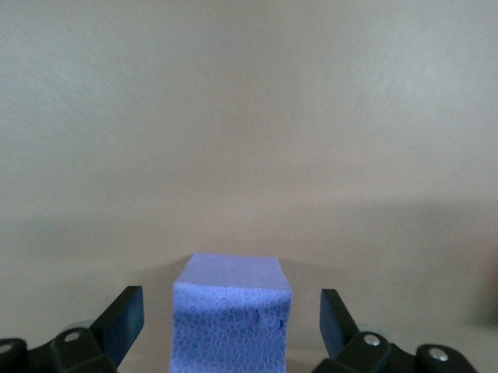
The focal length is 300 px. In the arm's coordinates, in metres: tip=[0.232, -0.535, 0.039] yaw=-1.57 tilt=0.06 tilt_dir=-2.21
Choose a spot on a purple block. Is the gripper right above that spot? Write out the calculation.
Purple block: at (232, 299)
Going straight down, the gripper lands at: (232, 303)
Offset right in the picture ≈ 0.000 m
Offset up in the picture ≈ 0.010 m
Picture right, in the arm's axes = (cos(yaw), sin(yaw)) = (cos(-1.57), sin(-1.57)) = (0.001, -1.000)
Picture up, in the arm's axes = (-sin(yaw), cos(yaw)) = (1.000, 0.001)
Move = offset right * picture right + offset up * picture up = 0.000 * (0.001, -1.000) + 0.010 * (1.000, 0.001) = (0.010, 0.000) m
Goal = tip + move = (0.232, -0.535) + (0.010, 0.000) = (0.242, -0.535) m
Length of the move = sqrt(0.010^2 + 0.000^2) = 0.010 m
Lined up (within 0.02 m)? 0.010 < 0.02, so yes
